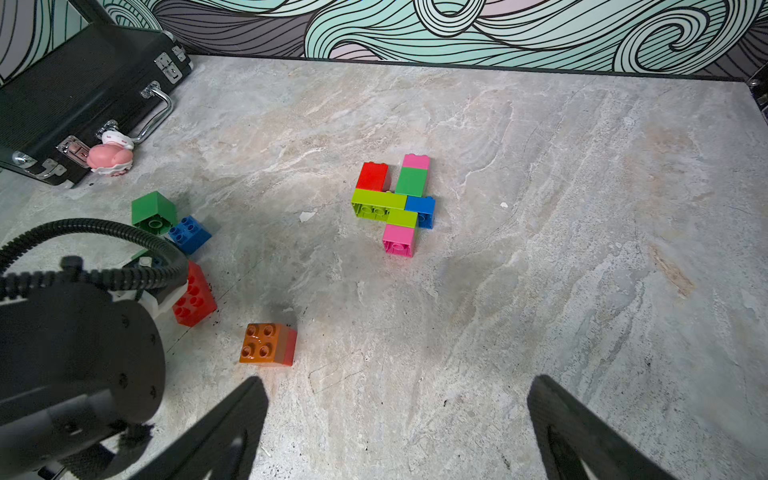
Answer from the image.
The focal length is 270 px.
How far are the pincers' tips from the tipped green brick @ (154,212)? Use a full sentence. Answer: The distance separating the tipped green brick @ (154,212) from the fingertips is 39.3 cm.
Quick one: depth of the orange brick @ (265,344)? Use a full sentence. Answer: The camera is separated from the orange brick @ (265,344) by 23.9 cm.
Must the end effector translate rightward to align with the orange brick @ (265,344)? Answer yes or no. Answer: No.
